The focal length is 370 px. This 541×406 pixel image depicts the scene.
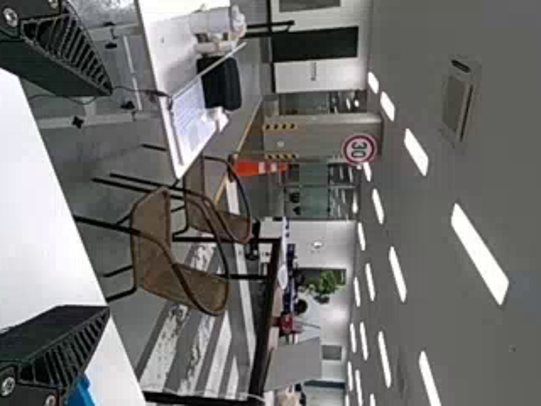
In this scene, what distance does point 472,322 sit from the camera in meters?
3.857

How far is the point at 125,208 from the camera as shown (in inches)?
89.77

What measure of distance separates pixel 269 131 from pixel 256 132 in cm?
53.0

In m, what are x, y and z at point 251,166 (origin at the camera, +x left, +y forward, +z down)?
(0.277, 5.041, -0.501)

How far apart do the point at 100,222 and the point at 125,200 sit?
2.929 feet

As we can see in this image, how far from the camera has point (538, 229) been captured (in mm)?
2756

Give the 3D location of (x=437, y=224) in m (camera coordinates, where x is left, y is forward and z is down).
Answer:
(-2.109, 4.801, 0.269)

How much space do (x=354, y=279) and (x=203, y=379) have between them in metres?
7.097

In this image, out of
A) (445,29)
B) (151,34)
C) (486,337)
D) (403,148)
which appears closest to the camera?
(151,34)

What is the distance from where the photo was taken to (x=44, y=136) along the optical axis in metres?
1.559

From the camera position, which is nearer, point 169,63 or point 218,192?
point 169,63

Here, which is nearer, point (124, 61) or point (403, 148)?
point (124, 61)

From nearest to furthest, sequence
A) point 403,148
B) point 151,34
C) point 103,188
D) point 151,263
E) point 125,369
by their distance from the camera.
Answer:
point 125,369 < point 151,34 < point 151,263 < point 103,188 < point 403,148

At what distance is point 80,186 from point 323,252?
907.9cm

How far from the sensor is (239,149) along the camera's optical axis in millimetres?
6025

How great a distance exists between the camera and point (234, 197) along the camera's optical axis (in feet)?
17.975

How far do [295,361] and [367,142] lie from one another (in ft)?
12.880

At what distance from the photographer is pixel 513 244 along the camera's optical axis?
3.086m

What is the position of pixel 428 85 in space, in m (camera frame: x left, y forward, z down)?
(-2.113, 5.044, -1.584)

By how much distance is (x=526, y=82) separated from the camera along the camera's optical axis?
9.346 ft

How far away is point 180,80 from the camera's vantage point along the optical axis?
126.9cm

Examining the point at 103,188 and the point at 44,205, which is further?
the point at 103,188

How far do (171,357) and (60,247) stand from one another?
275.1 centimetres
